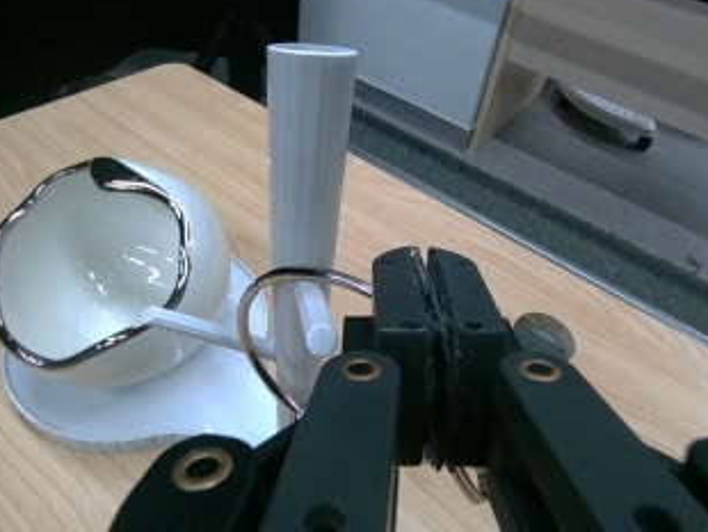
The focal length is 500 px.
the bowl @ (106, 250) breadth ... 0.126 meters
